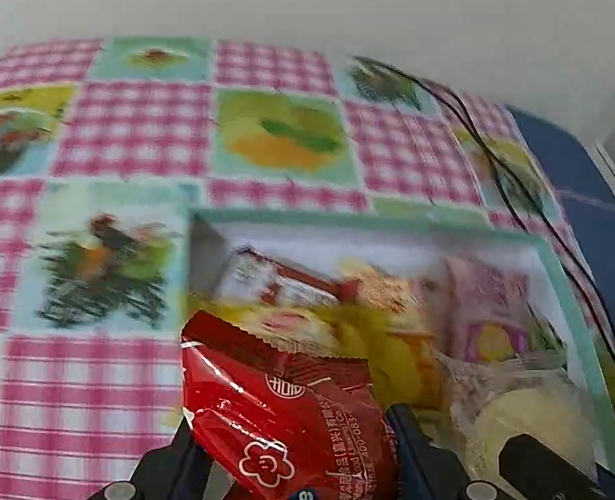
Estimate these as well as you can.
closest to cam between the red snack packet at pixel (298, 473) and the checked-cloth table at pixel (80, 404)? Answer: The red snack packet
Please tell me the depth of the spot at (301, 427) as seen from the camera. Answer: 0.084 m
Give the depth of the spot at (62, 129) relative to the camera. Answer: 0.296 m
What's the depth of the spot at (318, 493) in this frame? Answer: 0.077 m
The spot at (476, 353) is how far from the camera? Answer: 0.220 m
